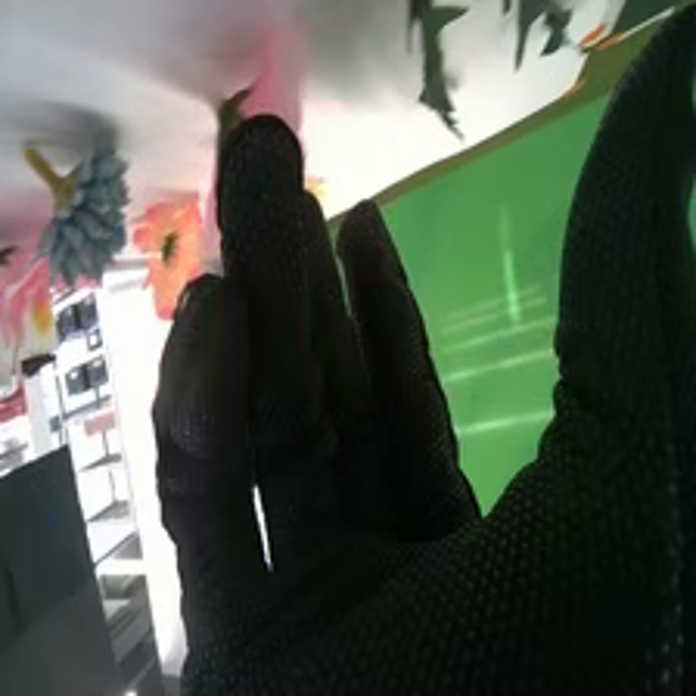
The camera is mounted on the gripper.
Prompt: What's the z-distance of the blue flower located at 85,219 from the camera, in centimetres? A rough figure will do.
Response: 11 centimetres

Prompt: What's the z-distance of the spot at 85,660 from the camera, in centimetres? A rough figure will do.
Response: 66 centimetres

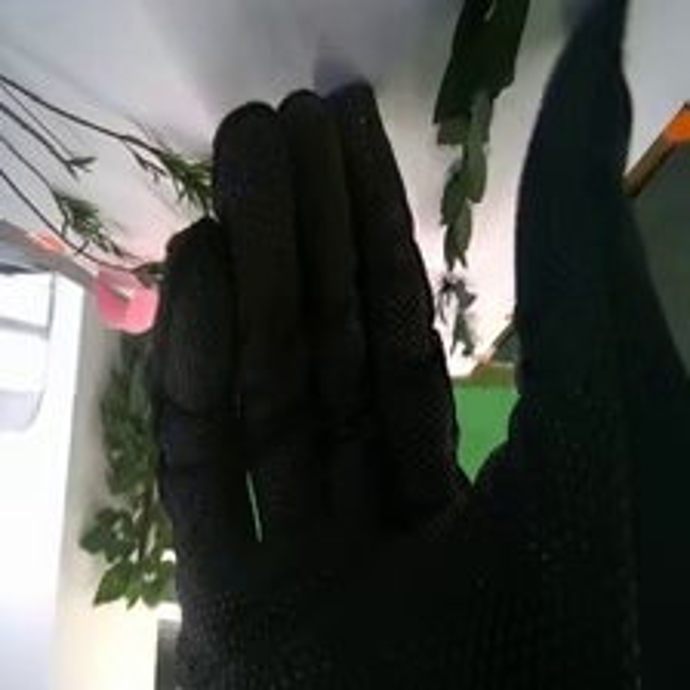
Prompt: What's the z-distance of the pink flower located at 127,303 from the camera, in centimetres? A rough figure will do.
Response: 23 centimetres

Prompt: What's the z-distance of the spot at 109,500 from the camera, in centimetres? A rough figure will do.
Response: 248 centimetres

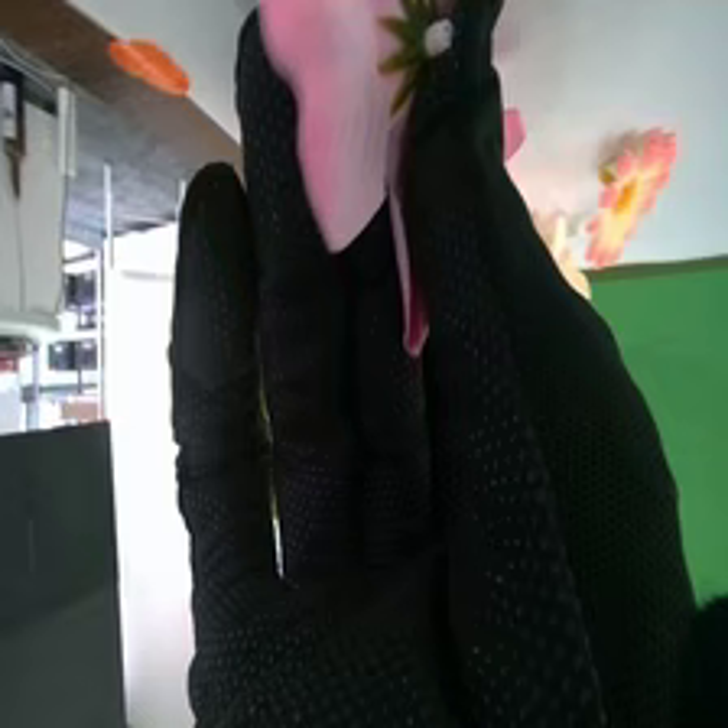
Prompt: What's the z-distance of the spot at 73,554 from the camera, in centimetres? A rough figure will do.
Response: 57 centimetres

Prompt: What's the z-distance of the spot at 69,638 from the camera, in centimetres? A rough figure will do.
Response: 56 centimetres

